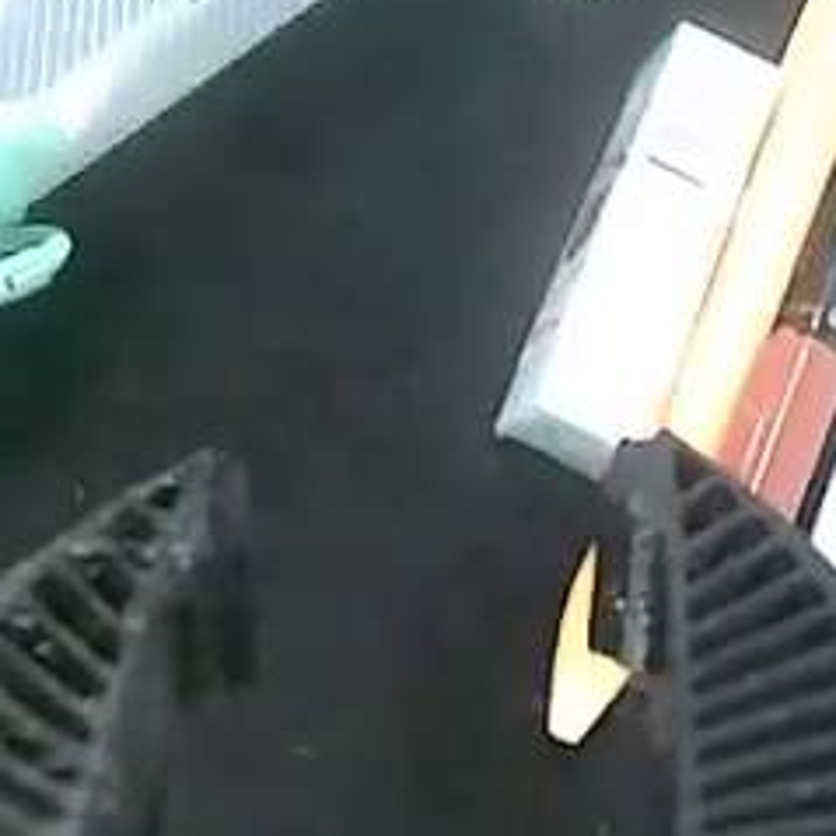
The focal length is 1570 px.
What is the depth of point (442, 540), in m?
0.191
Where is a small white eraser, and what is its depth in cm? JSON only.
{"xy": [638, 246], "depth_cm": 19.4}
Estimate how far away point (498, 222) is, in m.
0.206
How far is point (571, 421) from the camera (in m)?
0.185
